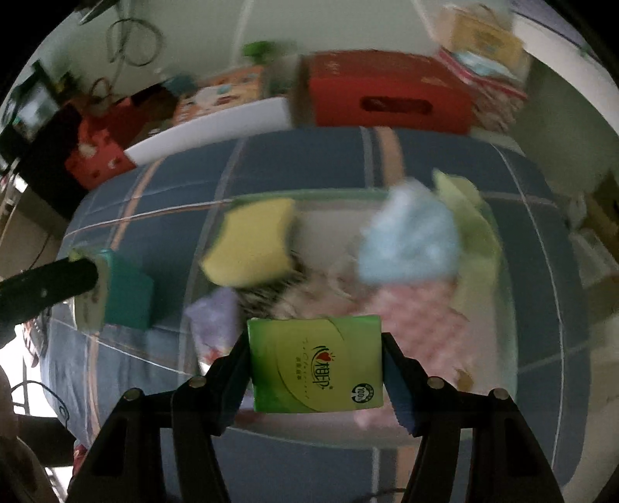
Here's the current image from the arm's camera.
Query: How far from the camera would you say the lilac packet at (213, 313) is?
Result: 19.3 cm
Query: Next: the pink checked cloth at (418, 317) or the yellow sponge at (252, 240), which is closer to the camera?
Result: the pink checked cloth
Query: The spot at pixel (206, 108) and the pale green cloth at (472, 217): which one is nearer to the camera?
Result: the pale green cloth at (472, 217)
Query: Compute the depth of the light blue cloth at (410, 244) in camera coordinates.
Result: 16.1 cm
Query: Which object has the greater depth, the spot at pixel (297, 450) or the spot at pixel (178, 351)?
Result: the spot at pixel (178, 351)
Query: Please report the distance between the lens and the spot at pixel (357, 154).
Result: 30.1 cm
